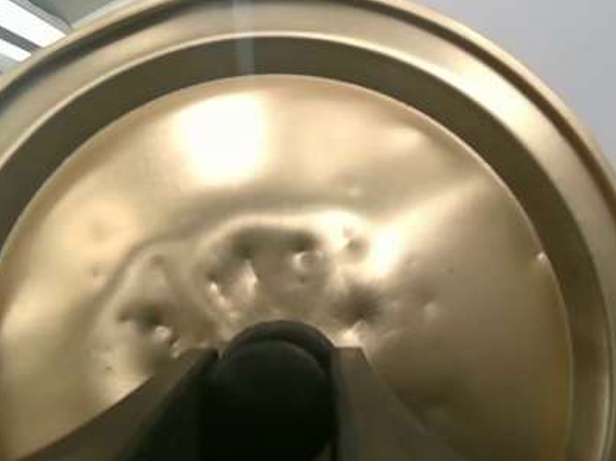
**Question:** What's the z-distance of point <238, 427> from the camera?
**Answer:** ~0.117 m

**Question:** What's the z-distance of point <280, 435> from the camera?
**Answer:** ~0.116 m

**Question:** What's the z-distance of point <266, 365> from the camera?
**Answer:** ~0.118 m

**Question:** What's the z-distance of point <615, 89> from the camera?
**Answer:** ~0.456 m

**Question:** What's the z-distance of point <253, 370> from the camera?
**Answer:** ~0.118 m

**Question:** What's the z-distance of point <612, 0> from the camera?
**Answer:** ~0.463 m

